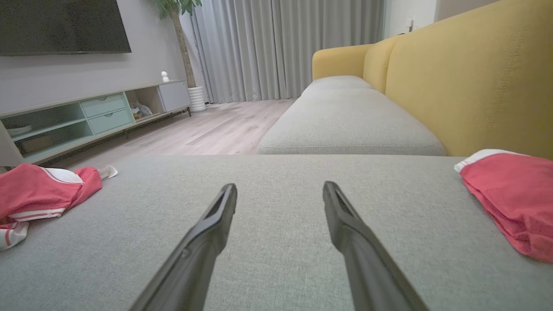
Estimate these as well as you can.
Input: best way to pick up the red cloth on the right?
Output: Pinch a fold and lift gently.
Input: What's the as-the-crow-flies distance from the low TV cabinet located at (87, 117) to pixel (119, 85)?
Output: 85 cm
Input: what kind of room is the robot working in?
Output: It looks like a living room.
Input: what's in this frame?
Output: A two-finger gripper is over a grey cushioned surface with red and white fabric items at the left and right, with a yellow-backed sofa, a TV, a low cabinet, a plant and grey curtains beyond.
